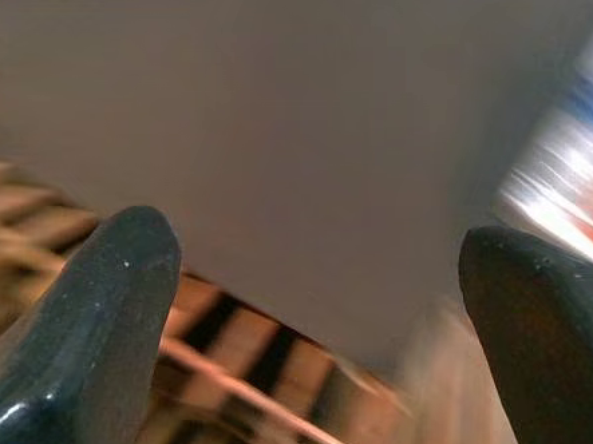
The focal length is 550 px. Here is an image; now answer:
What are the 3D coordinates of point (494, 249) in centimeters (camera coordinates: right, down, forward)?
(3.3, 0.5, 9.2)

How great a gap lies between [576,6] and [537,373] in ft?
0.76

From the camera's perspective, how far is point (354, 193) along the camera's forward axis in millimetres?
331

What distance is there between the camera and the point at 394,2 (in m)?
0.28

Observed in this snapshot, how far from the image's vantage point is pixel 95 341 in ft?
0.20

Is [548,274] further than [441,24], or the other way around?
[441,24]

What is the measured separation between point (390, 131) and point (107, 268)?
0.25m

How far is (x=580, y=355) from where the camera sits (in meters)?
0.07

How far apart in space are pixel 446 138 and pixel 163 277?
238 millimetres

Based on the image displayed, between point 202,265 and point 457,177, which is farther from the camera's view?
point 202,265

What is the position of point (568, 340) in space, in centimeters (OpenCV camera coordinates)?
(3.3, 1.4, 6.9)

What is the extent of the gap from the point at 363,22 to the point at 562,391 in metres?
0.25

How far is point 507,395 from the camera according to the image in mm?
85

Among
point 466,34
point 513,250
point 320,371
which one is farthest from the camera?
point 320,371

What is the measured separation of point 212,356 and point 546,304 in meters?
0.31

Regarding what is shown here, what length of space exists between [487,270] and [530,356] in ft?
0.06

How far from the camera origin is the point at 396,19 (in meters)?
0.28

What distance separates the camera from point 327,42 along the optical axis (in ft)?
0.98

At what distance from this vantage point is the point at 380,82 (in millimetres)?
298

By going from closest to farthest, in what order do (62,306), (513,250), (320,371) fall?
(62,306) < (513,250) < (320,371)

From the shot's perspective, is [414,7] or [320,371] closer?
[414,7]

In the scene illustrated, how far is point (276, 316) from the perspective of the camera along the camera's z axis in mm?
394

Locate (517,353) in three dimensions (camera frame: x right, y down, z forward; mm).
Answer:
(32, 19, 81)
